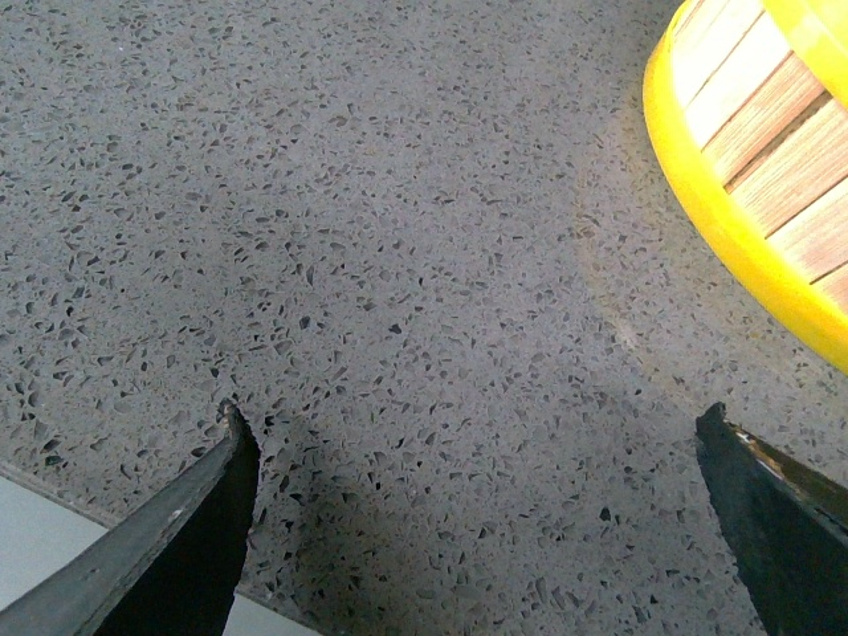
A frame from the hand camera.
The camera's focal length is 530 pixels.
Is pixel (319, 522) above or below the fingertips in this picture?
below
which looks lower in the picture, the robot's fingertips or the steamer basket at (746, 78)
the robot's fingertips
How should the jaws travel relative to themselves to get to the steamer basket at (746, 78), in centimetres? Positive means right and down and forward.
[8.6, -5.5, 9.1]
